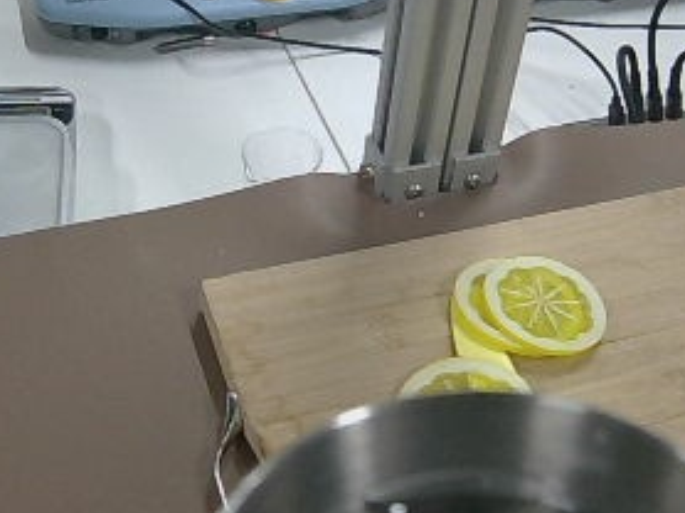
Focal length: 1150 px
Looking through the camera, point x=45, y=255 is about 547 mm away.
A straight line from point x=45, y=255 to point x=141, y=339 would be 70 mm long.
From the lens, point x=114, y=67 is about 830 mm away.
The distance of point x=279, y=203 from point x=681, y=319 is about 203 mm.
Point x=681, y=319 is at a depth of 528 mm.
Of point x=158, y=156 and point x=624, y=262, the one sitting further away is point x=158, y=156.
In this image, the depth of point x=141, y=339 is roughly 517 mm.
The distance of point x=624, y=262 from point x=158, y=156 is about 341 mm.
